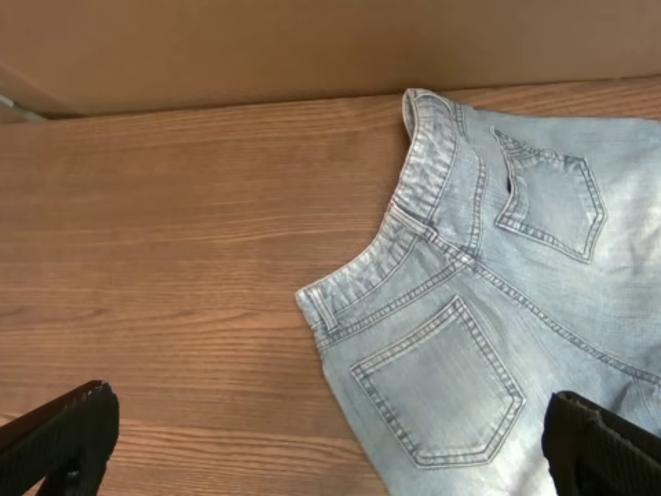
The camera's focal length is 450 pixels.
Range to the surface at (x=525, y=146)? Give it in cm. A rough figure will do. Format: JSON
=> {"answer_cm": 48}
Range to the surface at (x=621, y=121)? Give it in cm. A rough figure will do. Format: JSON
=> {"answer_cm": 46}
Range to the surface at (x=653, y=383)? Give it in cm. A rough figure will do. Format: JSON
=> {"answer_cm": 40}
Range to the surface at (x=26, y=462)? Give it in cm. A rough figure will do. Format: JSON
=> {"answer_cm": 7}
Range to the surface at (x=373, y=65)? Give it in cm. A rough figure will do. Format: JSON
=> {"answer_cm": 47}
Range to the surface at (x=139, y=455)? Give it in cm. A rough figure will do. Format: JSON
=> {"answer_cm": 47}
